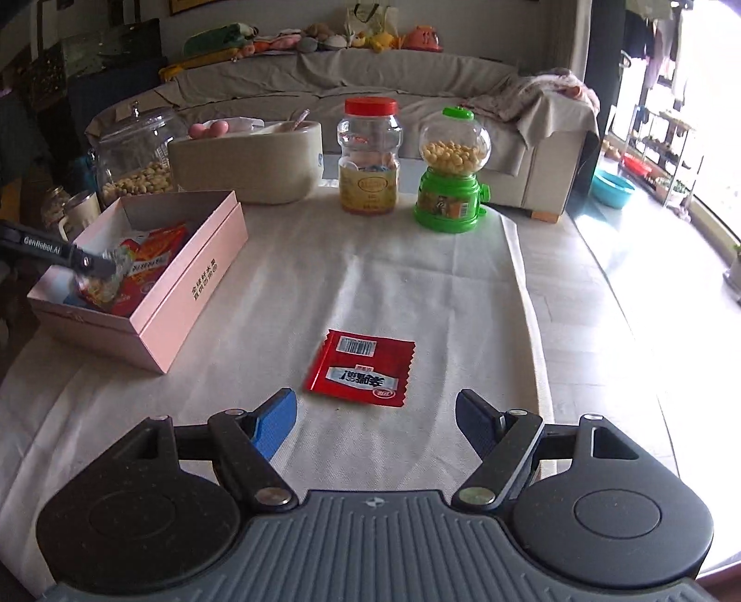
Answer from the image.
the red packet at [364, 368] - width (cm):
7.4
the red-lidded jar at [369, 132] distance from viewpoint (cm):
37.1
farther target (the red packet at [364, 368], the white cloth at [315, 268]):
white cloth
